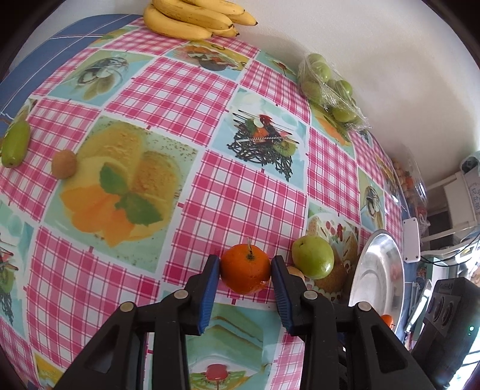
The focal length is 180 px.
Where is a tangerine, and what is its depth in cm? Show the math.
Position in the image: (245, 268)
Endpoints: (238, 244), (253, 293)
Size in pixels = √((253 − 238)² + (293 − 244)²) = 51 px
True size ≈ 3.6 cm
Depth = focal length × true size / size in pixels = 180 × 3.6 / 51 = 12.7 cm
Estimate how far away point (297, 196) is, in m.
0.204
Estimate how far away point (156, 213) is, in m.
0.137
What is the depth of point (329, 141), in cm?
27.1
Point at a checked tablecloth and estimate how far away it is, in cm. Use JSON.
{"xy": [192, 89], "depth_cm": 18.2}
